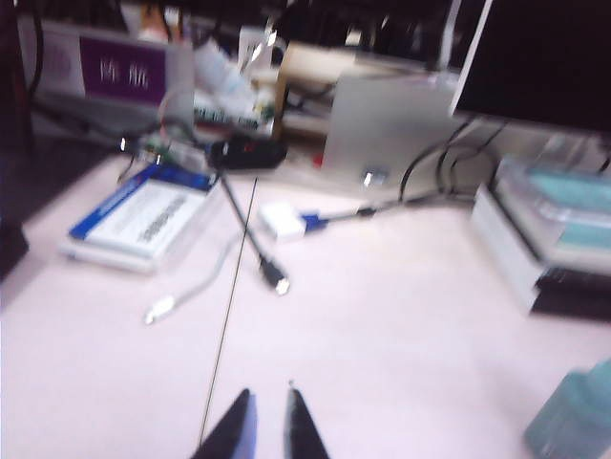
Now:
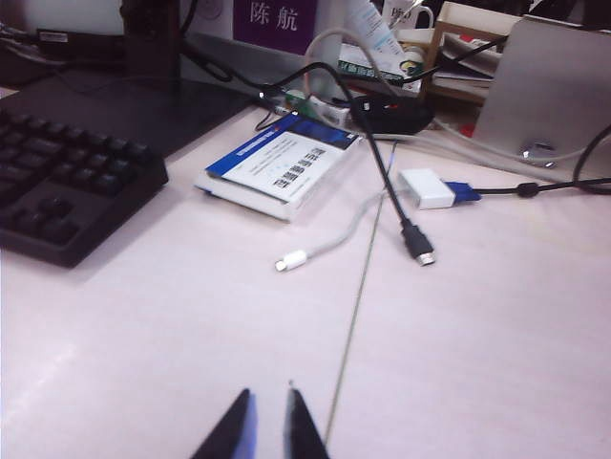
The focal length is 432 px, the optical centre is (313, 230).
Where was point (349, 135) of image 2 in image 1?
[210, 181]
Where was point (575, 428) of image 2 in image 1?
[394, 409]
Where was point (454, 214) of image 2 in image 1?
[307, 243]
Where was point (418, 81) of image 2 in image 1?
[270, 121]
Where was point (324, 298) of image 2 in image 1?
[191, 341]
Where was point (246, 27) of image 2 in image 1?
[97, 84]
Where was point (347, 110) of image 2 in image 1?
[208, 155]
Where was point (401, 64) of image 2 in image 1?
[254, 107]
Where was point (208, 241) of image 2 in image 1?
[76, 305]
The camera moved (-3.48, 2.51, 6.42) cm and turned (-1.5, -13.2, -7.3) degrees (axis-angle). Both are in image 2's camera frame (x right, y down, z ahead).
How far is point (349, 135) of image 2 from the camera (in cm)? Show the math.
Same point in image 1: (210, 181)
Lens distortion: small
Corrected for the turn = (210, 181) rotated by (1.5, 13.2, 7.3) degrees = (319, 165)
Shift in x = 319 - 349 = -30 px
Pixels from centre = 319 - 313 = 6 px
Depth = (focal length * move right - pixels from centre * move ahead) / shift = (432 * (-3.48) - 6 * 6.42) / (-30) = (-1503.36 - 38.52) / (-30) = -1541.88 / (-30) = 51.4 cm
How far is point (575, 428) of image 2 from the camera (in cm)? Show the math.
Same point in image 1: (394, 409)
Lens distortion: small
Corrected for the turn = (394, 409) rotated by (1.5, 13.2, 7.3) degrees = (477, 423)
Shift in x = 477 - 575 = -98 px
Pixels from centre = 477 - 313 = 164 px
Depth = (focal length * move right - pixels from centre * move ahead) / shift = (432 * (-3.48) - 164 * 6.42) / (-98) = (-1503.36 - 1052.88) / (-98) = -2556.24 / (-98) = 26.1 cm
